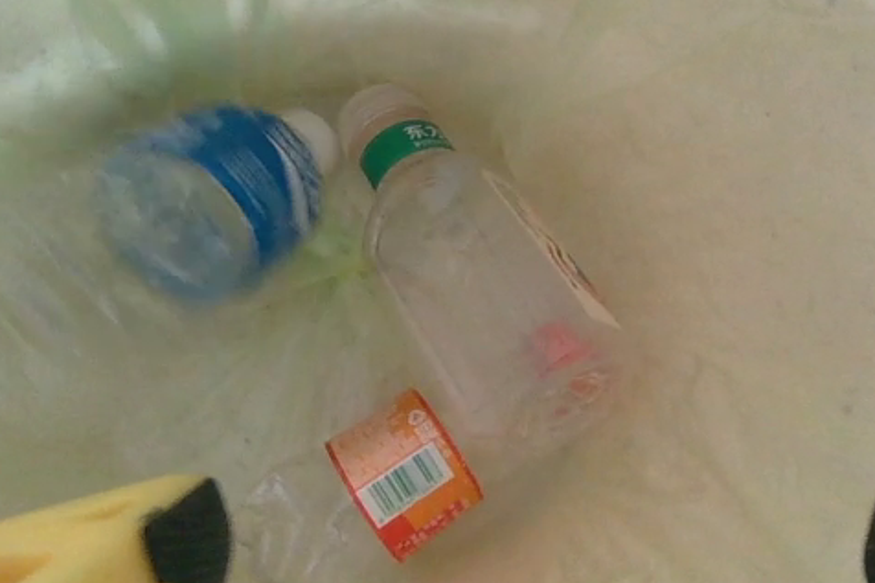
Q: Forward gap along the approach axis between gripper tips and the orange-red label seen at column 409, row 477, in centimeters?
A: 13.7 cm.
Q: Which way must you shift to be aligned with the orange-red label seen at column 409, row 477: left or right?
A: Hmm, left.
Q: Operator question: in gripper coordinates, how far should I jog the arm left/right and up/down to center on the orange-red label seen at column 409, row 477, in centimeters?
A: You'd move 5.2 cm to the left and 12.3 cm down.
